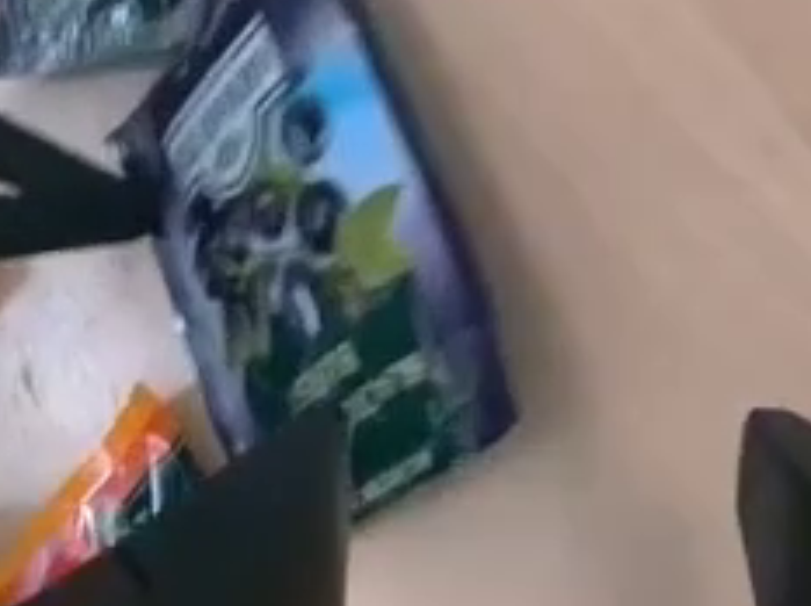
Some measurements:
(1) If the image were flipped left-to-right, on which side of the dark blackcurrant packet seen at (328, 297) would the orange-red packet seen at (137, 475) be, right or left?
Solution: right
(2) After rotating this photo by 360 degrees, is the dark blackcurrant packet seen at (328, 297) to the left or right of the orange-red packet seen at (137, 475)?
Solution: right
